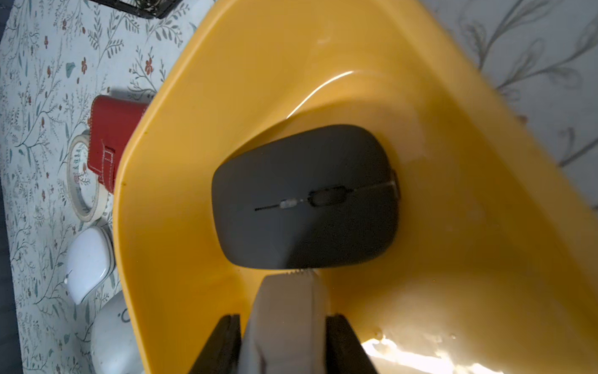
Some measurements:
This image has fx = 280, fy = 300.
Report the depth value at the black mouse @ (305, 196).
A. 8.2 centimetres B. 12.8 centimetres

B.

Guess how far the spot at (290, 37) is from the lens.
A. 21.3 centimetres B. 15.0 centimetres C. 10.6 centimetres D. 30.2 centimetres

C.

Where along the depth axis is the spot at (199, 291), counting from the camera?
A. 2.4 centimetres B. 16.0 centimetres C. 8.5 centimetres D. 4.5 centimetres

B.

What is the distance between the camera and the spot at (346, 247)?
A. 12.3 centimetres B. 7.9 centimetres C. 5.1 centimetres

A.

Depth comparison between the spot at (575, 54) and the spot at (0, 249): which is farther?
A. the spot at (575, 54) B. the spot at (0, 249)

B.

